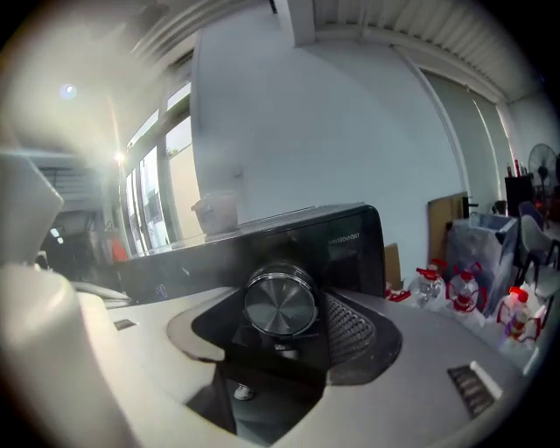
| camera range to point (170,192) | 58.3 inches |
| farther target (point (203,226), point (219,325)) | point (203,226) |
| point (278,130) to point (203,226) straight line | 32.3 inches |
